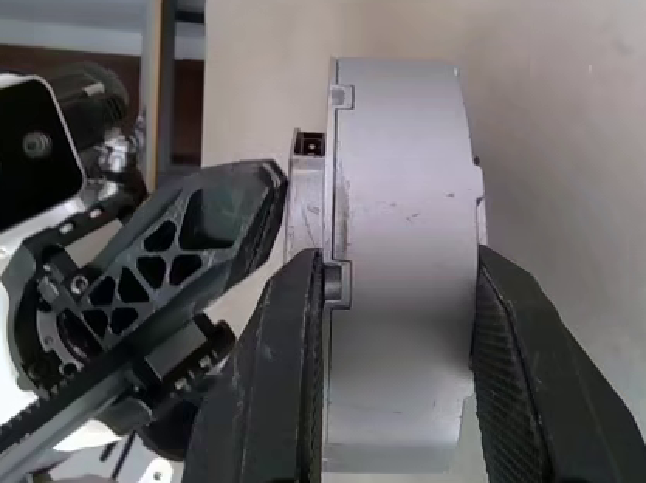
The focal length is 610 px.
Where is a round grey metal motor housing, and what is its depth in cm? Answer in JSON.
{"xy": [402, 254], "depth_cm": 9.0}
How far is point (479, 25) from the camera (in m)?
0.156
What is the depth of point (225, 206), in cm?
12.3
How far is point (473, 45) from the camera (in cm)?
15.9
